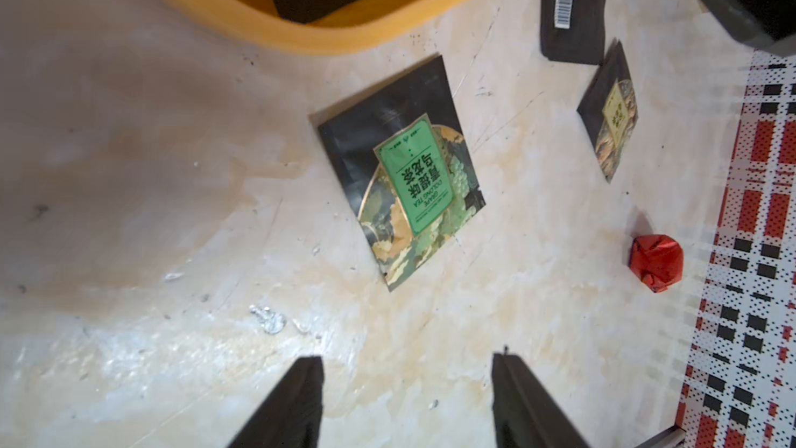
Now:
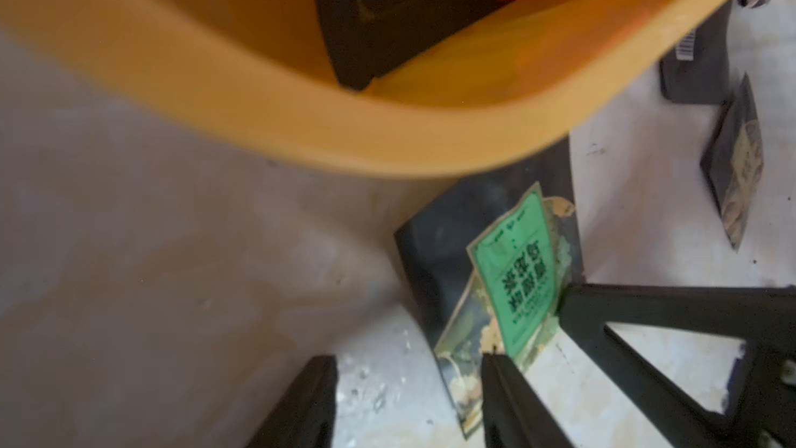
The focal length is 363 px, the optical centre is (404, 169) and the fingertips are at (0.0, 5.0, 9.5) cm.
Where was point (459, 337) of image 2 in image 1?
[374, 211]
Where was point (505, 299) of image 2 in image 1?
[405, 187]
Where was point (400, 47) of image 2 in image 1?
[320, 3]
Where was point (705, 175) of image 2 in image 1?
[582, 119]
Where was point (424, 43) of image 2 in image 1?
[343, 1]
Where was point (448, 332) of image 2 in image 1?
[364, 206]
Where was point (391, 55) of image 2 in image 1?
[319, 7]
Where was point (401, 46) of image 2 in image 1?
[321, 2]
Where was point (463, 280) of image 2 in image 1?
[370, 168]
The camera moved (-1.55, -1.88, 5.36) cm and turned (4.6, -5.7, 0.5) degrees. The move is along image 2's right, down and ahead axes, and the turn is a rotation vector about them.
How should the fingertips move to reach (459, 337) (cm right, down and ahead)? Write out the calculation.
In image 1: (374, 211)
Lens distortion: small
Without the rotation = (374, 211) rotated by (-4.6, 5.7, -0.5) degrees = (411, 241)
Parallax in y = 241 - 337 = -96 px
Pixels from centre = 241 - 169 = 72 px
Depth = (focal length × move down - pixels from centre × move ahead) / parallax = (363 × (-1.88) - 72 × 5.36) / (-96) = (-682.44 - 385.92) / (-96) = -1068.36 / (-96) = 11.1 cm
Right of the camera ≈ 1.7 cm
Down from the camera ≈ 4.8 cm
From the fingertips = (right, down, depth) - fingertips = (1.7, 4.8, 11.1) - (0.0, 5.0, 9.5) = (1.7, -0.2, 1.6) cm
Is that point where the fingertips would close? no
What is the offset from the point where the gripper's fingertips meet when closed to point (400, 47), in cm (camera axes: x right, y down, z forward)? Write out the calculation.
In image 1: (320, 3)
Lens distortion: small
Without the rotation = (320, 3) rotated by (-4.6, 5.7, -0.5) degrees = (358, 40)
Parallax in x = 358 - 400 = -42 px
Pixels from centre = 358 - 404 = -46 px
Depth = (focal length × move right - pixels from centre × move ahead) / parallax = (363 × (-1.55) - (-46) × 5.36) / (-42) = (-562.65 - (-246.56)) / (-42) = -316.09 / (-42) = 7.5 cm
Right of the camera = (x - centre x) × depth / focal length = (400 - 404) × 7.5 / 363 = -0.1 cm
Down from the camera = (y - centre y) × depth / focal length = (47 - 169) × 7.5 / 363 = -2.5 cm
From the fingertips = (right, down, depth) - fingertips = (-0.1, -2.5, 7.5) - (0.0, 5.0, 9.5) = (-0.1, -7.5, -2.0) cm
Is that point where the fingertips would close? no
